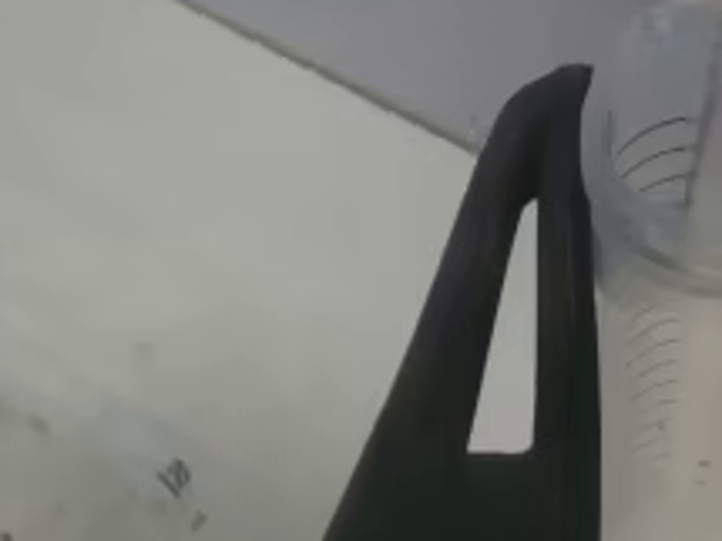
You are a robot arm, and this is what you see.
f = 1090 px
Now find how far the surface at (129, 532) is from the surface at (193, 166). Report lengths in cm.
Just about 15.2cm.
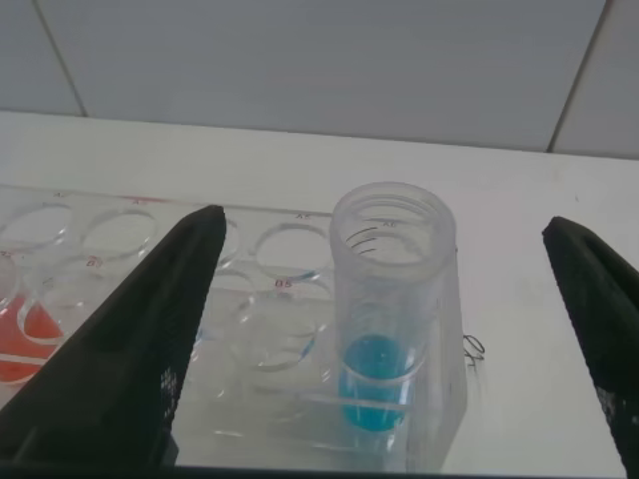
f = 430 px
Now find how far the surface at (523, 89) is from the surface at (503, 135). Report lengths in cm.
Just about 3.9cm.
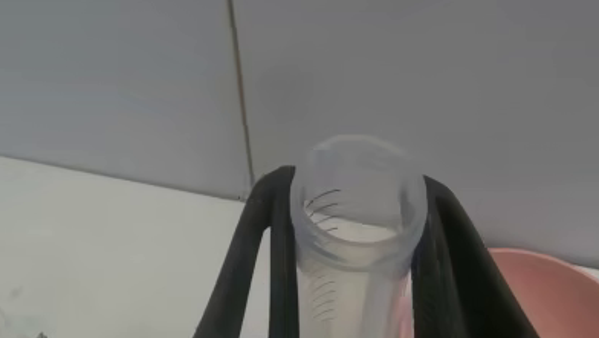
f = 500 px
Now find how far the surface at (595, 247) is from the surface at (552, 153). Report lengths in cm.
Just about 10.6cm.
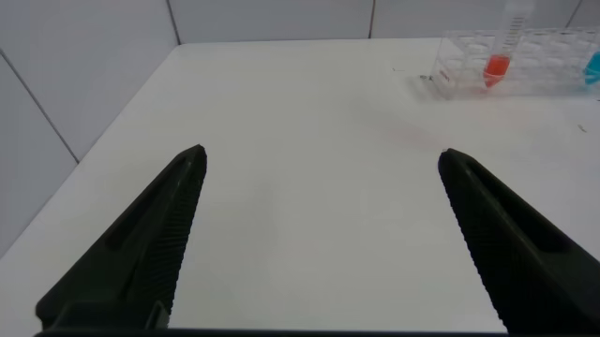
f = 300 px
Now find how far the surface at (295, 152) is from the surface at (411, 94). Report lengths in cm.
Just about 20.3cm.
